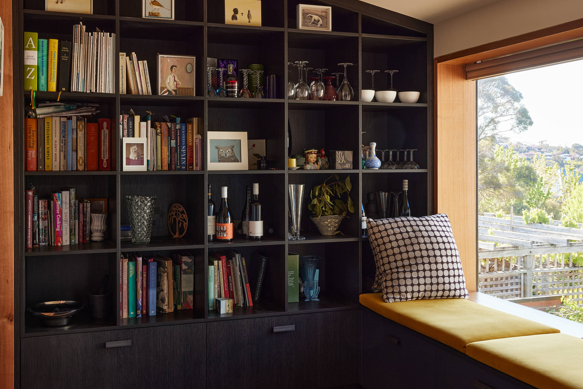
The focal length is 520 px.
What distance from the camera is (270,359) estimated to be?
2.97m

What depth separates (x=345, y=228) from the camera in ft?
10.9

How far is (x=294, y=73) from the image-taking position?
339 cm

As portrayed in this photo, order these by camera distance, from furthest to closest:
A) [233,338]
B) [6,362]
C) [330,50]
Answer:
[330,50], [233,338], [6,362]

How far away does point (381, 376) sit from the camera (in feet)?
9.55

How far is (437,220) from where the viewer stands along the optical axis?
3.04m

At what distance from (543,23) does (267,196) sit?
179cm

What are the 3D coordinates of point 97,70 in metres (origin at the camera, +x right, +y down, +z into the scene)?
(-1.01, -0.65, 2.70)

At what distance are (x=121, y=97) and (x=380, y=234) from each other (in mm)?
1596

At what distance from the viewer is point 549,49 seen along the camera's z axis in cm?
270

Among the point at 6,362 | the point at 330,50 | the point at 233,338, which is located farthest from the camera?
the point at 330,50

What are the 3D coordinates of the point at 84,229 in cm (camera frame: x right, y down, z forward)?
(-115, 19, 286)

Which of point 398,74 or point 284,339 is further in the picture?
point 398,74

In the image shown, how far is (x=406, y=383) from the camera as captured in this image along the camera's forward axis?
2.66 meters

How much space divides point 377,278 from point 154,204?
1401 millimetres

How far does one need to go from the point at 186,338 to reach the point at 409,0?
7.55 ft

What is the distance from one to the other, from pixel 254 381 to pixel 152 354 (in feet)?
1.97

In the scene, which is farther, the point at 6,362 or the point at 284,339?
the point at 284,339

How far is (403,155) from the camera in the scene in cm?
348

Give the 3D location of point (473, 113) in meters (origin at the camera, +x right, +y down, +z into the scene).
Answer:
(1.19, -0.53, 3.38)

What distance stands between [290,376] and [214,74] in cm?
183

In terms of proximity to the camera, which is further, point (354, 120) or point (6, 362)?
point (354, 120)

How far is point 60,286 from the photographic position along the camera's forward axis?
2.95 metres
